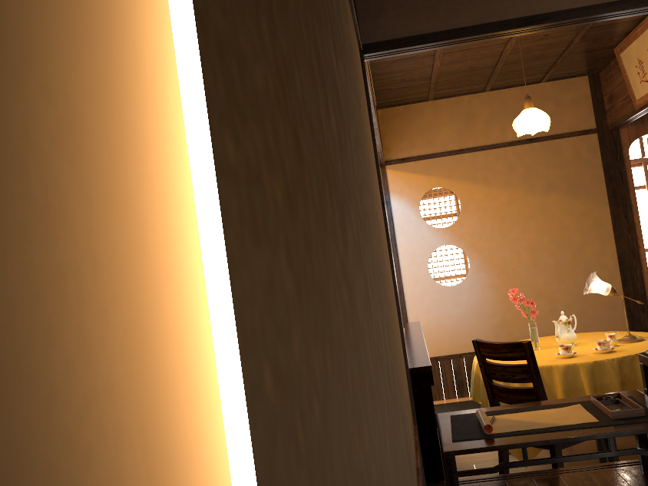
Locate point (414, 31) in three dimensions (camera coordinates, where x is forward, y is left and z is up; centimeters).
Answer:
(311, -42, 97)

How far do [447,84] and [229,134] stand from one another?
6.44 m

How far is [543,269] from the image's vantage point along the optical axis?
6.79 meters

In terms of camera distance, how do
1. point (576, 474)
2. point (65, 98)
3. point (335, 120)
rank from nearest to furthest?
point (65, 98) < point (335, 120) < point (576, 474)

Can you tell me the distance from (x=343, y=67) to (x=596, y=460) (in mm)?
3985

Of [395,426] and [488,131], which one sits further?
[488,131]

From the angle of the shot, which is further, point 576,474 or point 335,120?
point 576,474

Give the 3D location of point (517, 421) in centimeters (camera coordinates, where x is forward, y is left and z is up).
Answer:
(270, -77, -71)

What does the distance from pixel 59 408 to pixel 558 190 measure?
7022 mm

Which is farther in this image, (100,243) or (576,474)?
(576,474)

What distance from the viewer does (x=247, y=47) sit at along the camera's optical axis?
333 mm

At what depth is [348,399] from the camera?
55cm

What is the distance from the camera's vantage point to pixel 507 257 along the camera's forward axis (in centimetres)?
684

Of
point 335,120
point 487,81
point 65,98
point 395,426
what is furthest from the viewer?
point 487,81

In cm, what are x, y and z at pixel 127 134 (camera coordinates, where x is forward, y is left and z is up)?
(34, 10, 5)

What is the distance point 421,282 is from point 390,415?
5837mm

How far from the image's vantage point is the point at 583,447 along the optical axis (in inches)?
187

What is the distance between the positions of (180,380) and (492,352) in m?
3.61

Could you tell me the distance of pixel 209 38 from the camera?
0.85 ft

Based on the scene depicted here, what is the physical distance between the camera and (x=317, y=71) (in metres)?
0.71

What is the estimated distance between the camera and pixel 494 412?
2.90 m

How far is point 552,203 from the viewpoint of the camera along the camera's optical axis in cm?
680

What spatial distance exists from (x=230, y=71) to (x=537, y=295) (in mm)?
6891
